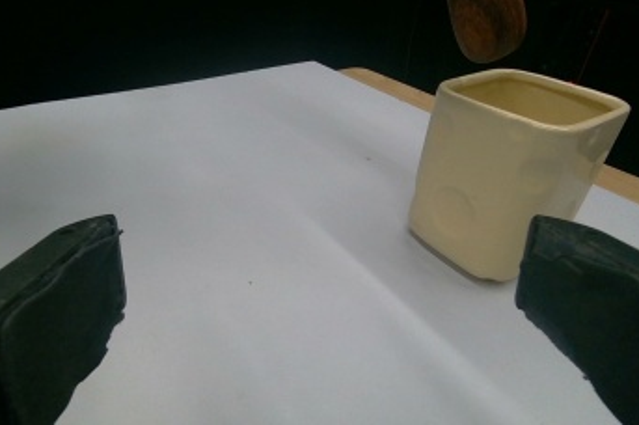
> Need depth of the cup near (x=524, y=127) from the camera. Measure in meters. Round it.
0.20m
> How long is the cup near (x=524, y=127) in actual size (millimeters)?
134mm
